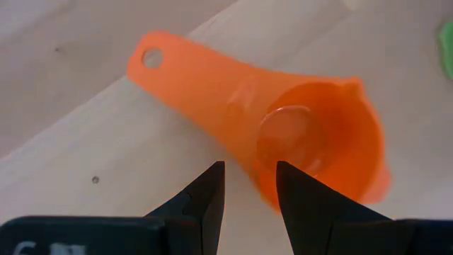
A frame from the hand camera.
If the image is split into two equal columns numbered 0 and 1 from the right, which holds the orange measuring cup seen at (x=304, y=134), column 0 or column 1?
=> column 0
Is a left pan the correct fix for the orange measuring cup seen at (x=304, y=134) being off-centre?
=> no
